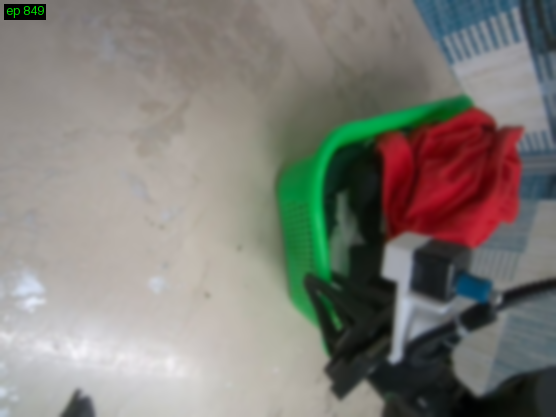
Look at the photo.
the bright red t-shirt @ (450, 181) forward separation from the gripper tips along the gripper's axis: 0.27 metres
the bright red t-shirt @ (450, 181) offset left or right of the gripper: 0.25 metres to the right
